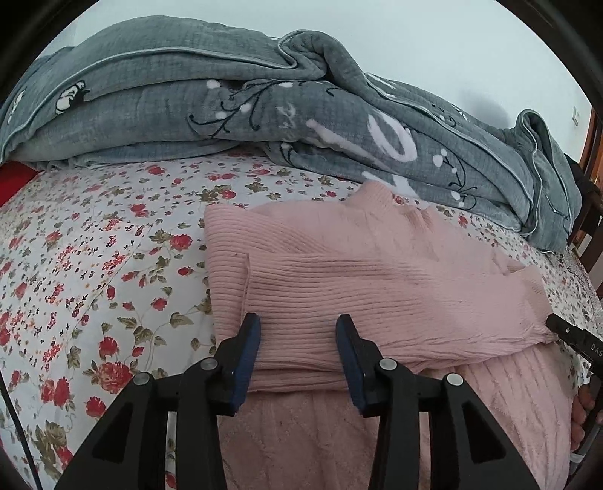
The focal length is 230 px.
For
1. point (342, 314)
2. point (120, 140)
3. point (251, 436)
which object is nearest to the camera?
point (251, 436)

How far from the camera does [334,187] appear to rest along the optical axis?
0.300m

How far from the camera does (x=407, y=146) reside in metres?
0.290

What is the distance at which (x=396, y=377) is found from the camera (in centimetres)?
6.8

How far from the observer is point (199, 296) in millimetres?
144

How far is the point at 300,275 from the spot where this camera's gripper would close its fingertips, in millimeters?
27

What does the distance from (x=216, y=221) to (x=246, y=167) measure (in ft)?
0.623

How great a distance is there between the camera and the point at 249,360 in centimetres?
8.9

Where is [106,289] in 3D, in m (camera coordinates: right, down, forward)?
(-0.138, 0.020, 0.124)

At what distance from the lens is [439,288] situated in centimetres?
15.6

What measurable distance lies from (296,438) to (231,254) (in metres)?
0.109

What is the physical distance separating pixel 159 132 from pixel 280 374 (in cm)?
34.5

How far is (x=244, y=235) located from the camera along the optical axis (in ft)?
0.481

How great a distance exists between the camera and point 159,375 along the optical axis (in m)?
0.098

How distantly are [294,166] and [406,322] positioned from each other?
0.889 ft

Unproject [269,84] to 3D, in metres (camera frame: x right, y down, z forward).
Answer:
(-0.038, -0.242, 0.247)

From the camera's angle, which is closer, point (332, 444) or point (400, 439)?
point (400, 439)

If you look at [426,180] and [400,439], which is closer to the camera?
[400,439]

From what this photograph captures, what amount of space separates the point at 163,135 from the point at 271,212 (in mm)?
229

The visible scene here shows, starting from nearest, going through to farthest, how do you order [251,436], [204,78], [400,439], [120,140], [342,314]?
1. [400,439]
2. [251,436]
3. [342,314]
4. [204,78]
5. [120,140]

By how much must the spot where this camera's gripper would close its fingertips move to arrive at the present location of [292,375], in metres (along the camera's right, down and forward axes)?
(-0.002, 0.021, -0.026)

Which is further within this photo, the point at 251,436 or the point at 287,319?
the point at 287,319

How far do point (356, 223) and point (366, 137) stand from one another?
149mm

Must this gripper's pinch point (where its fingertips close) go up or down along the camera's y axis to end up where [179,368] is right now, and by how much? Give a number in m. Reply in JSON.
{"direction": "down", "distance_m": 0.023}

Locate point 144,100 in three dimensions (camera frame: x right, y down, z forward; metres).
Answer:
(-0.212, -0.223, 0.209)

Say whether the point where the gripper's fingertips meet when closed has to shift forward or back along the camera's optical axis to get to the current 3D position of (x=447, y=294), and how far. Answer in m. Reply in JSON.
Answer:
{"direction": "forward", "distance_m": 0.022}

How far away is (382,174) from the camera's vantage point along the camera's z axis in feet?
1.039
